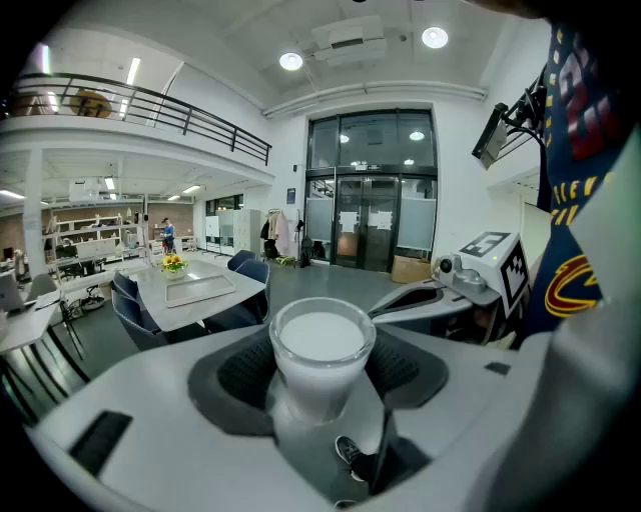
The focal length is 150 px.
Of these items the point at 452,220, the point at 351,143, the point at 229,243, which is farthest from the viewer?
the point at 229,243

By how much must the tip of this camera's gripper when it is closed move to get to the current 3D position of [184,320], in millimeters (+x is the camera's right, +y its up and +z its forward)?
(-579, -235, 369)

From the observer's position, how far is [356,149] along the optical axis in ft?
11.984

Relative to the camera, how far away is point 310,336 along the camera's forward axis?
0.076 meters

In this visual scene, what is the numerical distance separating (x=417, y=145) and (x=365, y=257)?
3.328 metres

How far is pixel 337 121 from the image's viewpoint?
3684 mm

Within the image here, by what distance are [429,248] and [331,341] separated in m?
4.225

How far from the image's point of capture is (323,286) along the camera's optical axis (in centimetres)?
291.9

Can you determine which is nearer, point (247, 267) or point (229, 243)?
point (247, 267)

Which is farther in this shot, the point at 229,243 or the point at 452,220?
the point at 229,243

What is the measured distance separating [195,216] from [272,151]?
16.447ft

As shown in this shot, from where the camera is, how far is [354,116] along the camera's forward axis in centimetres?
348.5

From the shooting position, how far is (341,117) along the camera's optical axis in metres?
3.613

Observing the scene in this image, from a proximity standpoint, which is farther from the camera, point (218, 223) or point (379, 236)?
point (218, 223)

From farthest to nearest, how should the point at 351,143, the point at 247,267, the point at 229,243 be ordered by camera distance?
the point at 229,243 → the point at 351,143 → the point at 247,267

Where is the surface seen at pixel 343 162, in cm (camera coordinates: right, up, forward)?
(64.6, 253.6, 384.5)

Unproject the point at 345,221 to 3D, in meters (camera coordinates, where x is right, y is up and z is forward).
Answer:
(0.684, 0.853, 4.040)

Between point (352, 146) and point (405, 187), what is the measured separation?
186.0cm

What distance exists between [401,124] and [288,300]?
5.084 meters

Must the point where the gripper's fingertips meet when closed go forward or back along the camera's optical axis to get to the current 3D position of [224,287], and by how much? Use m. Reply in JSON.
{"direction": "forward", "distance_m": 0.689}

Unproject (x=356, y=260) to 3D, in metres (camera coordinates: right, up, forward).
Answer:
(0.992, -0.218, 4.079)

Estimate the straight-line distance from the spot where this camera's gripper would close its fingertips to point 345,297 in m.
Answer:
2.529

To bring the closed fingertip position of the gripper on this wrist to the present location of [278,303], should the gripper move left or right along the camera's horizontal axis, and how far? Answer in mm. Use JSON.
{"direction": "left", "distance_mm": 641}

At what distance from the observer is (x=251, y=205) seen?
491.2 centimetres

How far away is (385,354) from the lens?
0.068m

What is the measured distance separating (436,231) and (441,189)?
39.04 inches

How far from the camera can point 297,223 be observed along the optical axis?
12.778ft
